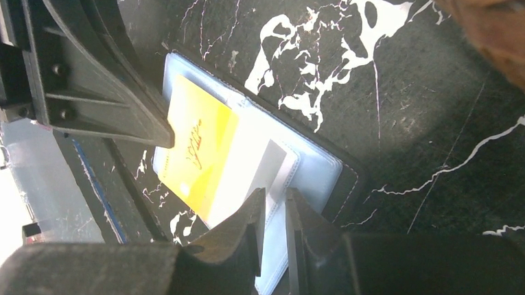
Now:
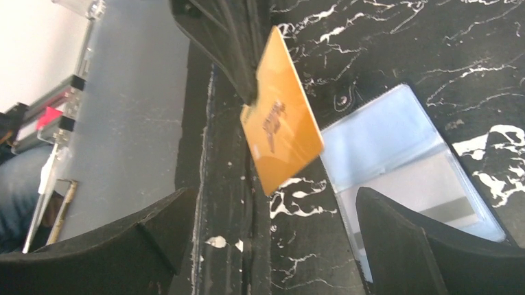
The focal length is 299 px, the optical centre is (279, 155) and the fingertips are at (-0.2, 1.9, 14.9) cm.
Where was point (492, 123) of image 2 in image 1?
[257, 30]
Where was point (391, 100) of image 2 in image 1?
[171, 76]
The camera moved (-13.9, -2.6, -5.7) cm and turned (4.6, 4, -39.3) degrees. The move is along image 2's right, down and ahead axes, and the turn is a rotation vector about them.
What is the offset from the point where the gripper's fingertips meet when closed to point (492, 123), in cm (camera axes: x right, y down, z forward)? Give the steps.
Match in image 1: (257, 30)
Lens distortion: small
Corrected for the turn = (257, 30) rotated by (-4.6, -4, 39.3) degrees = (312, 63)
Shift in x = 312 - 492 = -180 px
Pixels from centre = 312 - 279 = 33 px
Depth = (focal length · move right - pixels from centre · move ahead) / shift = (299 · (-13.9) - 33 · (-5.7)) / (-180) = (-4156.1 - (-188.1)) / (-180) = -3968 / (-180) = 22.0 cm
Right of the camera ≈ 15.9 cm
Down from the camera ≈ -2.4 cm
Offset = (right, down, depth) - fingertips = (15.9, -2.4, 22.0) - (-0.2, 1.9, 14.9) = (16.1, -4.3, 7.1) cm
Between the fingers? no
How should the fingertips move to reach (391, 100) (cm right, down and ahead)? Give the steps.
Match in image 1: (171, 76)
Lens distortion: small
Corrected for the turn = (171, 76) rotated by (-4.6, -4, 39.3) degrees = (219, 42)
Shift in x = 219 - 391 = -172 px
Pixels from centre = 219 - 279 = -60 px
Depth = (focal length · move right - pixels from centre · move ahead) / shift = (299 · (-13.9) - (-60) · (-5.7)) / (-172) = (-4156.1 - 342) / (-172) = -4498.1 / (-172) = 26.2 cm
Right of the camera = (x - centre x) · depth / focal length = (391 - 279) · 26.2 / 299 = 9.8 cm
Down from the camera = (y - centre y) · depth / focal length = (100 - 155) · 26.2 / 299 = -4.8 cm
Offset = (right, down, depth) - fingertips = (9.8, -4.8, 26.2) - (-0.2, 1.9, 14.9) = (10.0, -6.7, 11.3) cm
Between the fingers? no
